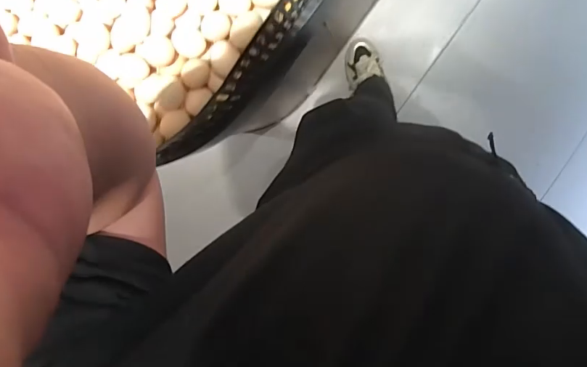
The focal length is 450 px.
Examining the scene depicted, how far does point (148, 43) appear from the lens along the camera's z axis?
0.59m

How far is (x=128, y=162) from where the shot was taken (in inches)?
9.31

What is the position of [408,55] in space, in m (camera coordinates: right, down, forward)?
(0.373, -0.420, 1.392)

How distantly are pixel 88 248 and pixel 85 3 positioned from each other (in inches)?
19.81

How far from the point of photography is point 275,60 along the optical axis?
0.71 meters

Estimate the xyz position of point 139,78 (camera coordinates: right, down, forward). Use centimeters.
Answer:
(-22.5, -14.2, 60.5)

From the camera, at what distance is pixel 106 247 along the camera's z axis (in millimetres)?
242

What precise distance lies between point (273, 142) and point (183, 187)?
36.5cm

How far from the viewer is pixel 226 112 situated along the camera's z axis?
27.20 inches

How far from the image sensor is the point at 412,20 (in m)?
1.36

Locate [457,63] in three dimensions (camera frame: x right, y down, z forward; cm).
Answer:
(52.1, -38.2, 133.1)

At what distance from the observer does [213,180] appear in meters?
1.56

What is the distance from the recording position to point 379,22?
1.42 meters

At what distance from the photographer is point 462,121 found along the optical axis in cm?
137.7
